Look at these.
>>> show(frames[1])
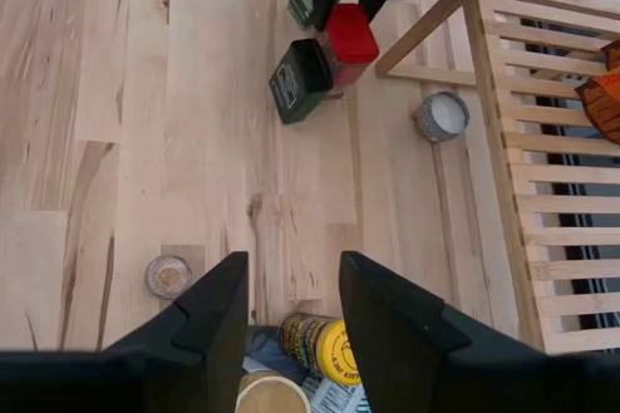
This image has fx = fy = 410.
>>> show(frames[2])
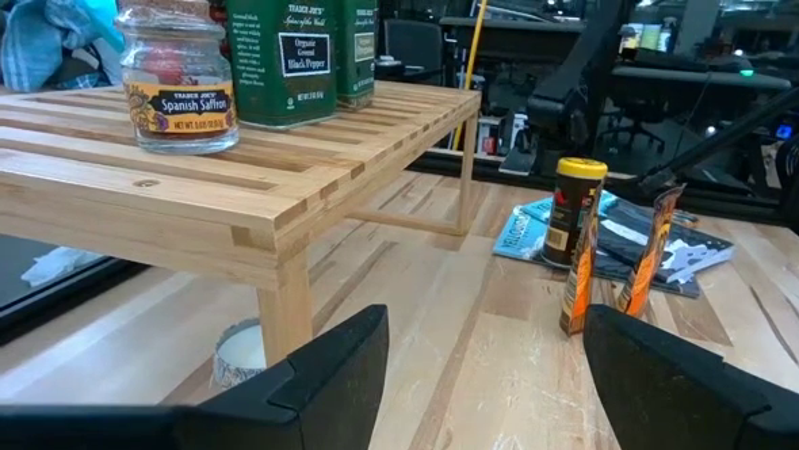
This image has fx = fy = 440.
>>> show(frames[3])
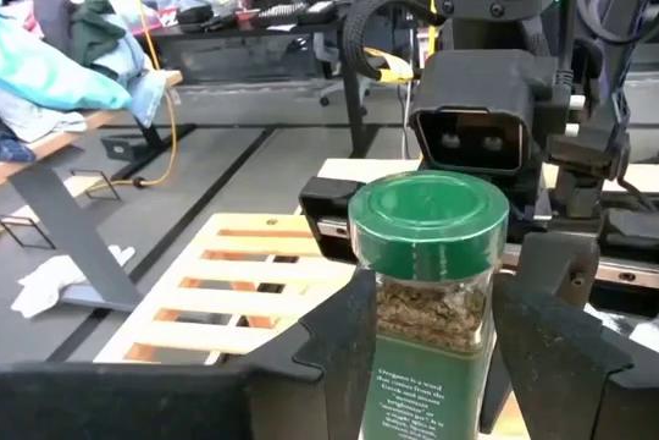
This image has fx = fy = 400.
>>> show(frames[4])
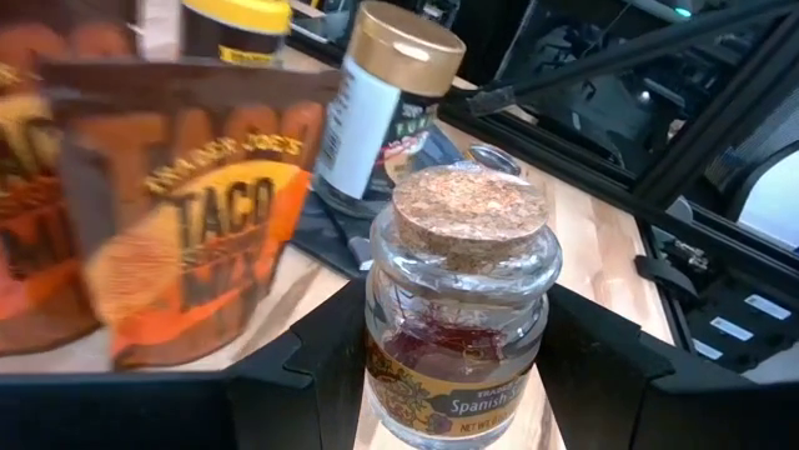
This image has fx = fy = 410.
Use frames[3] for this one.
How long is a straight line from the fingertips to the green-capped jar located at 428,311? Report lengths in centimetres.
Estimated at 0.6 cm.
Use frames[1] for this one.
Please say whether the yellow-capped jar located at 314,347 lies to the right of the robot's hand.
yep
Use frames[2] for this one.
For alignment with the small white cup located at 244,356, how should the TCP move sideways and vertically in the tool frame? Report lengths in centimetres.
Approximately 14.0 cm to the left and 11.2 cm down.
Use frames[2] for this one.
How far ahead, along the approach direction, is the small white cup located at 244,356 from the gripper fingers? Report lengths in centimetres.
Around 15.5 cm to go.
